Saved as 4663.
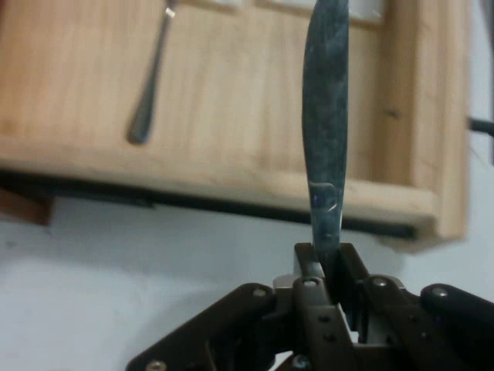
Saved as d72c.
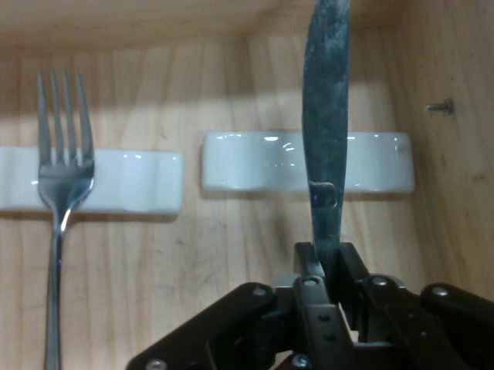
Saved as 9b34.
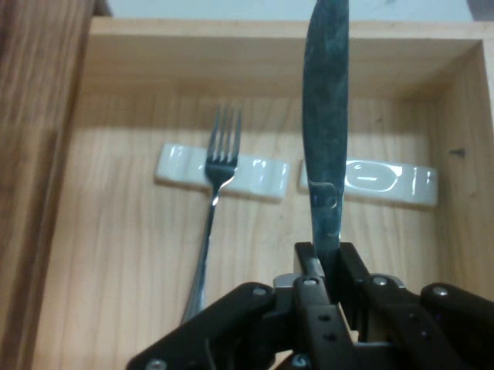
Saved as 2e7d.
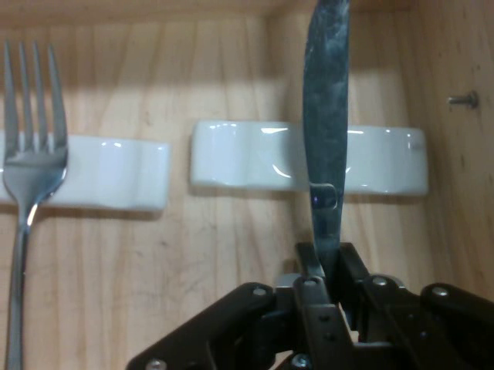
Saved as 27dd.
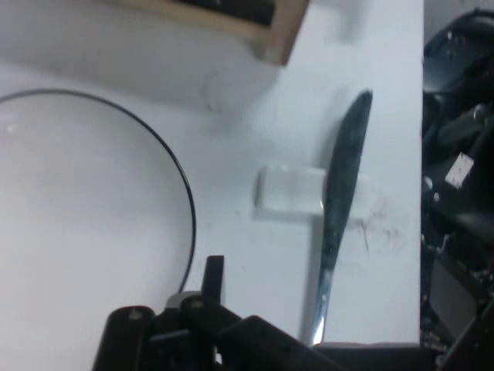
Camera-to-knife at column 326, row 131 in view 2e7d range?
approximately 17.6 cm
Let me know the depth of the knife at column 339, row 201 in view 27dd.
approximately 29.5 cm
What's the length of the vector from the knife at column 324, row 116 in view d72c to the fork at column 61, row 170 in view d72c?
approximately 15.2 cm
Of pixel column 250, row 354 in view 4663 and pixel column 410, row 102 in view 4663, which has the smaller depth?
pixel column 250, row 354 in view 4663
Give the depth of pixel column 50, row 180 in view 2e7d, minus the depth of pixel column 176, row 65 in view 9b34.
-18.8 cm
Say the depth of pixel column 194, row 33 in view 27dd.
approximately 32.9 cm
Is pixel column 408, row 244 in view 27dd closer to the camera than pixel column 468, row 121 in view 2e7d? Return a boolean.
false
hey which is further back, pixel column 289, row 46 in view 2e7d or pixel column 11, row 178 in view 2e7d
pixel column 289, row 46 in view 2e7d
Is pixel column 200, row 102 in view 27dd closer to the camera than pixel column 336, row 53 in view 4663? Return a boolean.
false
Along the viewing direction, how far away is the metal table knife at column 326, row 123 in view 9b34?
approximately 16.6 cm
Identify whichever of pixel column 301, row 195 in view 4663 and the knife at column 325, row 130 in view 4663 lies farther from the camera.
pixel column 301, row 195 in view 4663
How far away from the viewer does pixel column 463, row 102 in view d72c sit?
approximately 22.4 cm
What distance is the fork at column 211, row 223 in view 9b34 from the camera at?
approximately 40.8 cm
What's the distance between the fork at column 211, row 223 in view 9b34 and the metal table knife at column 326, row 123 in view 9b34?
approximately 25.5 cm
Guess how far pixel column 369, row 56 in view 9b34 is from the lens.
approximately 38.6 cm
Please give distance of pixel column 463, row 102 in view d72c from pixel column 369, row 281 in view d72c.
approximately 12.8 cm
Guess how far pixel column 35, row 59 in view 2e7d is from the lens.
approximately 23.8 cm
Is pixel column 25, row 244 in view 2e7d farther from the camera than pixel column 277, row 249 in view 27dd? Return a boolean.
false
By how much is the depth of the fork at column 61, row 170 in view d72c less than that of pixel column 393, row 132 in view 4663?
10.7 cm
